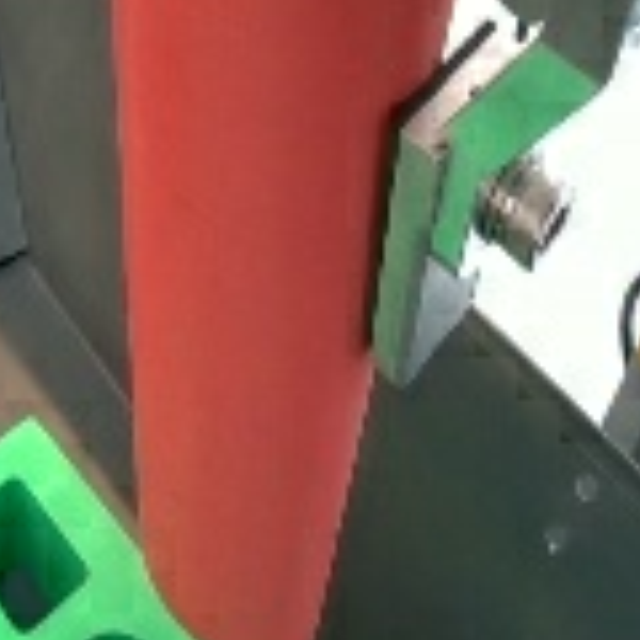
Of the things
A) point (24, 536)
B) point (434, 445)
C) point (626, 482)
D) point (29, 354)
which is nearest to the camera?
point (626, 482)

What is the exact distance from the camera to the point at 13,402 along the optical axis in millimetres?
431

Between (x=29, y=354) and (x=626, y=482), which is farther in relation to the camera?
(x=29, y=354)

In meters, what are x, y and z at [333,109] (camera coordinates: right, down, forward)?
(0.002, -0.021, 0.114)

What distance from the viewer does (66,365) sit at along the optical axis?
0.454m

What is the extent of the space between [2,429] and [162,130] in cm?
33.6

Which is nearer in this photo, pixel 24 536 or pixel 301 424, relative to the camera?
pixel 301 424

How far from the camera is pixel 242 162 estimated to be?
119 mm

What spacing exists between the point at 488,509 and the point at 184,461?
19.8 centimetres

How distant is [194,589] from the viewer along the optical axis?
180mm

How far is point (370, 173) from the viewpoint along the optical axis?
0.404 feet

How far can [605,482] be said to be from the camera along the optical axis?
302mm

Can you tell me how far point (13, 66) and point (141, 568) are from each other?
0.260 meters

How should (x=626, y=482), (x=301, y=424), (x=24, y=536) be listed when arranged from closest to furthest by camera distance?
1. (x=301, y=424)
2. (x=626, y=482)
3. (x=24, y=536)

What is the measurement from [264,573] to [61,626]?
0.172 metres

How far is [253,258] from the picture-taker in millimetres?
128

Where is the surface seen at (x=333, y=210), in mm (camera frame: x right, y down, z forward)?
(2, -12, 125)

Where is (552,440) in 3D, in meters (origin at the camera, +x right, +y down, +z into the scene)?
(0.084, 0.033, 0.312)

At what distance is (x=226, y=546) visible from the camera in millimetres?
169

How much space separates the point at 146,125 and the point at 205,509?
6.4cm

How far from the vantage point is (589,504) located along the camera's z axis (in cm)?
30.6

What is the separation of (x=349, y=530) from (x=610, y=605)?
0.113 metres

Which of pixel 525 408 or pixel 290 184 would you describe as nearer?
pixel 290 184
